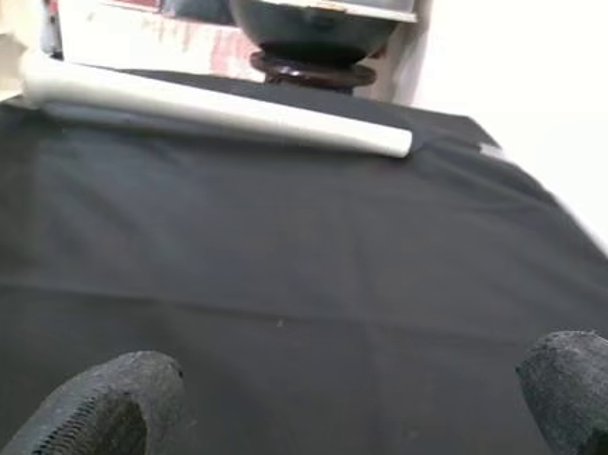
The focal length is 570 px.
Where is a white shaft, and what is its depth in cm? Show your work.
Pixel: (48, 79)
Edge pixels: (21, 75), (404, 156)
Span in the image = √((404 − 21)² + (156 − 75)²) = 391 px
Real span ≈ 41.2 cm
Distance from the camera = focal length × real span / span in the image = 570 × 41.2 / 391 = 60.1 cm
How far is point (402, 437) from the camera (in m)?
0.278
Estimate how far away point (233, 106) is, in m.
0.623
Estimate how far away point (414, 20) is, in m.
1.070
